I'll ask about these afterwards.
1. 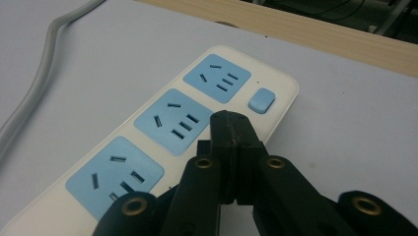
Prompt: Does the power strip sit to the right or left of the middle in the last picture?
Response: Left.

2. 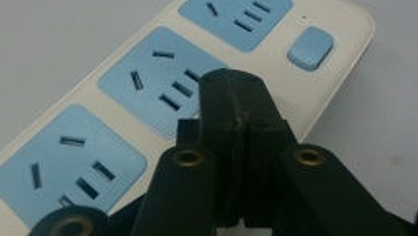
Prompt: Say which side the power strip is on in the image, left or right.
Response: Left.

